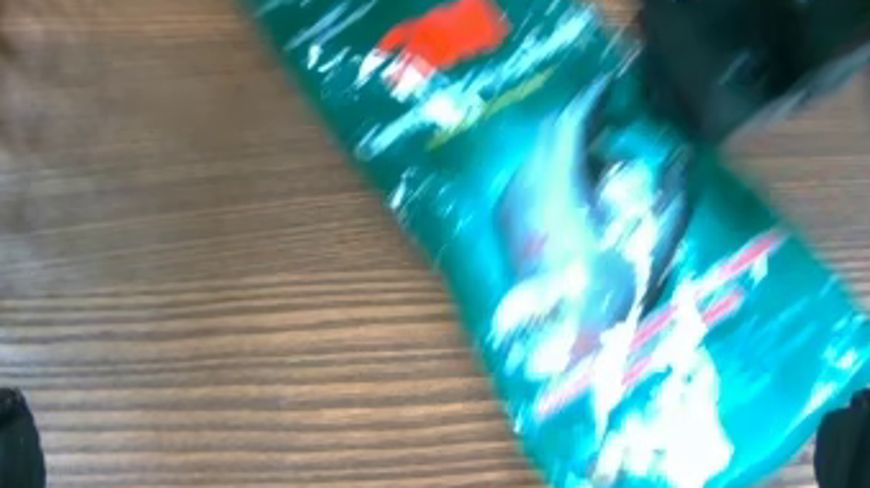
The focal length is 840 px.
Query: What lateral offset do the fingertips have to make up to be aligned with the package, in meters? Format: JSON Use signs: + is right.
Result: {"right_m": 0.084}
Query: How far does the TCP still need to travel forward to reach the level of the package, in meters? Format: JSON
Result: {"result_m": 0.169}
